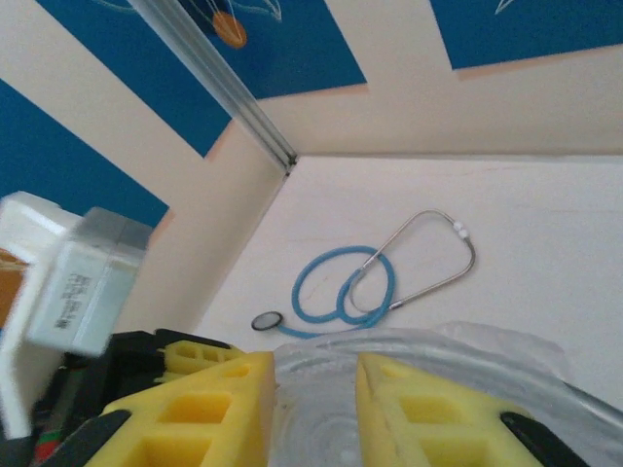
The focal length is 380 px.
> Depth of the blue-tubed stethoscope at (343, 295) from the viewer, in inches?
20.3 in
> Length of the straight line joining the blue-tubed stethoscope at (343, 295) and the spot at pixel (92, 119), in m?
0.438 m
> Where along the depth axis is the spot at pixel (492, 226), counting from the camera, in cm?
45.9 cm
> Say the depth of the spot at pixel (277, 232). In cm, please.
67.1 cm
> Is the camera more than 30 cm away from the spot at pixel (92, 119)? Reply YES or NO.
YES
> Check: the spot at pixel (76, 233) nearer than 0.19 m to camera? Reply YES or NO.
YES
